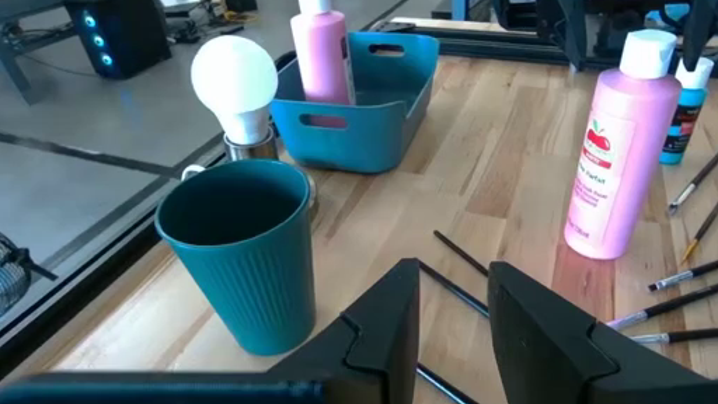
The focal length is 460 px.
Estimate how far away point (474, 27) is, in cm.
78.8
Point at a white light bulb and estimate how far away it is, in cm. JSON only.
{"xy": [233, 66], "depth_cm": 30.8}
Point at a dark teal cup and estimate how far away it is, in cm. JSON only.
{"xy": [233, 215], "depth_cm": 28.7}
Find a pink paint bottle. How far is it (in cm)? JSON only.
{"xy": [638, 91], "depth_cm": 26.7}
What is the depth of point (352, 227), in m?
0.387
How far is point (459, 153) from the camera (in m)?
0.479
